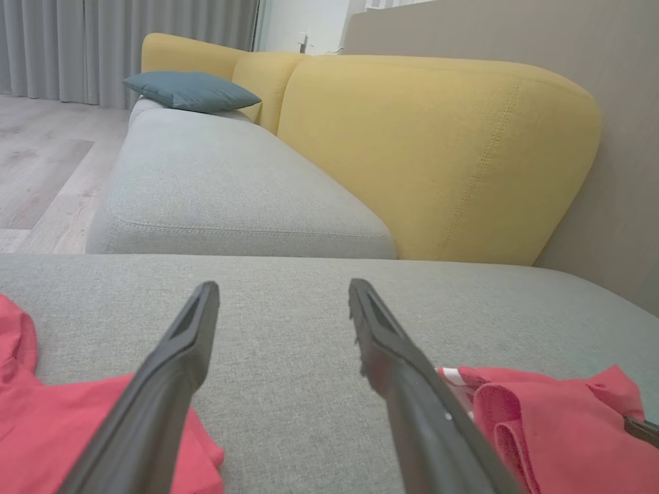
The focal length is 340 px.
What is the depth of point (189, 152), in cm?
75.6
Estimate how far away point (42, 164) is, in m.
1.537
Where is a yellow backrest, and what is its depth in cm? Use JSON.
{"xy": [456, 139], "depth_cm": 60.2}
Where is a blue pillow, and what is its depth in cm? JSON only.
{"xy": [194, 91], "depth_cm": 144.9}
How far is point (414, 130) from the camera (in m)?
0.701
